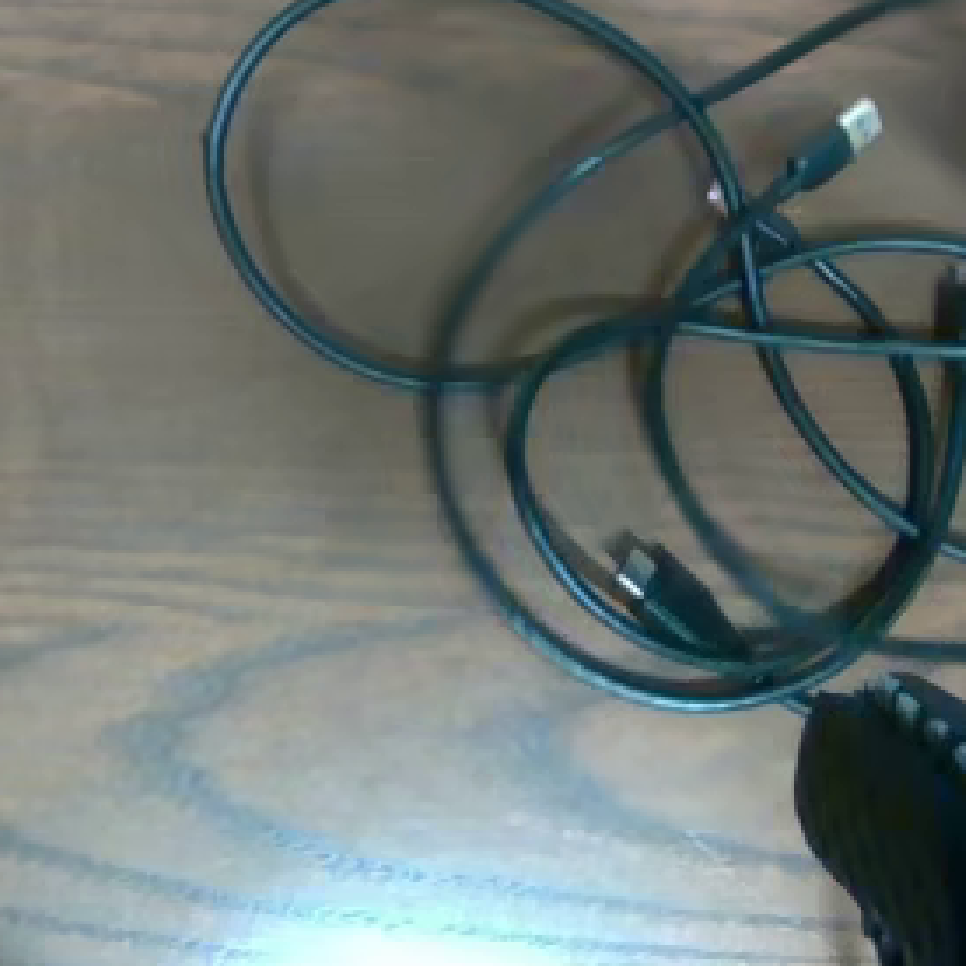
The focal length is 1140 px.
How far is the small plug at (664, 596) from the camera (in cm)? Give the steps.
Actual span ≈ 4.5 cm
Endpoints: (614, 545), (725, 657)
Apparent span = √((725 - 614)² + (657 - 545)²) = 158 px
Distance from the camera = focal length · actual span / apparent span = 1140 · 4.5 / 158 = 32.5 cm
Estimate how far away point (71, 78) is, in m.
0.409
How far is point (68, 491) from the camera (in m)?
0.365
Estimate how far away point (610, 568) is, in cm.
34.7
